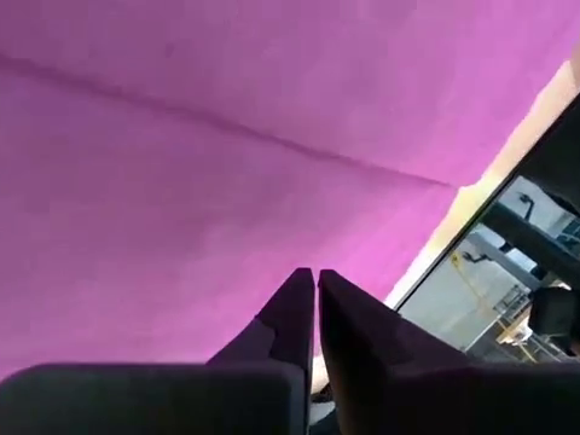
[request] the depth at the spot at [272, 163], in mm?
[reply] That's 112mm.
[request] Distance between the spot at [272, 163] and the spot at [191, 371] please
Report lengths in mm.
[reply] It's about 83mm.
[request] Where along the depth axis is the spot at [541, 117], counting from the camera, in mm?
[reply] The depth is 196mm.
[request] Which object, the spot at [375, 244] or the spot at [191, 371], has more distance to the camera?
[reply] The spot at [375, 244] is farther.
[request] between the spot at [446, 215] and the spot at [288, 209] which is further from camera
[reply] That would be the spot at [446, 215].
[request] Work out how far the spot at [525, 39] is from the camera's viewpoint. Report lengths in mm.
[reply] 147mm.
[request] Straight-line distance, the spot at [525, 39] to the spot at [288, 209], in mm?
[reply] It's about 111mm.
